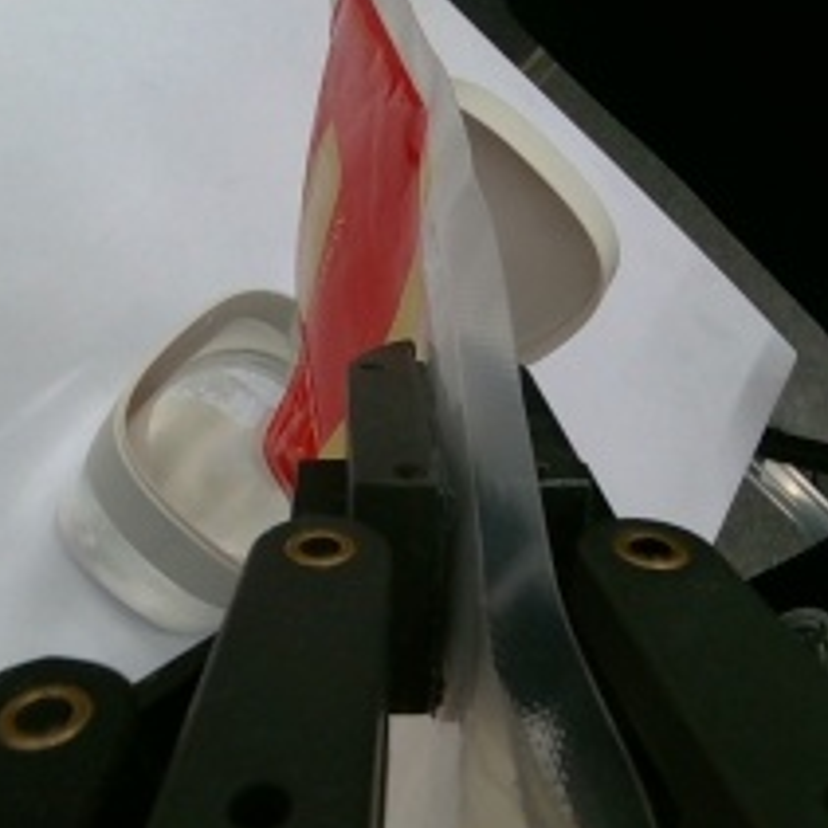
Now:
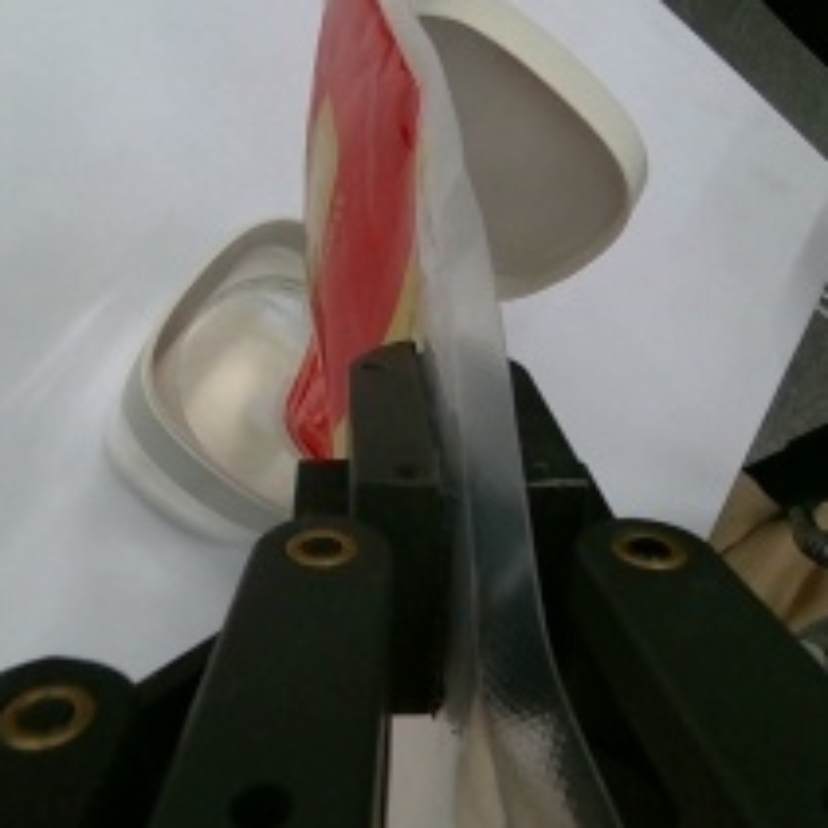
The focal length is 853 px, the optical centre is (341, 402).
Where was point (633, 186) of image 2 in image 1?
[606, 270]
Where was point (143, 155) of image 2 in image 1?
[124, 243]
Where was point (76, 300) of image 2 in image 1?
[43, 372]
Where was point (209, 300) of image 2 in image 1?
[186, 364]
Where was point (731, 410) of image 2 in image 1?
hidden
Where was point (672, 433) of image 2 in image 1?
hidden
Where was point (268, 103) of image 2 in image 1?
[249, 210]
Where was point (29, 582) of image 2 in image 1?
out of view
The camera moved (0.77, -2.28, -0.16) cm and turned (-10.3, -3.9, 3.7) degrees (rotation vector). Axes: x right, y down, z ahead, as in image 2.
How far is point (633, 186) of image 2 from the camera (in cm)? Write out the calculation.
In image 1: (606, 270)
Lens distortion: small
Corrected for the turn = (606, 270) rotated by (10.3, 3.9, -3.7) degrees = (671, 81)
Disparity in y = 81 - 186 = -105 px
Pixels from centre = 81 - 402 = -321 px
Depth = (focal length × move down - pixels from centre × move ahead) / disparity = (853 × (-2.28) - (-321) × (-0.16)) / (-105) = (-1944.84 - 51.36) / (-105) = -1996.2 / (-105) = 19.0 cm
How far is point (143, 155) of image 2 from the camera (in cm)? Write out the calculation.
In image 1: (124, 243)
Lens distortion: small
Corrected for the turn = (124, 243) rotated by (10.3, 3.9, -3.7) degrees = (161, 94)
Disparity in y = 94 - 155 = -61 px
Pixels from centre = 94 - 402 = -308 px
Depth = (focal length × move down - pixels from centre × move ahead) / disparity = (853 × (-2.28) - (-308) × (-0.16)) / (-61) = (-1944.84 - 49.28) / (-61) = -1994.12 / (-61) = 32.7 cm
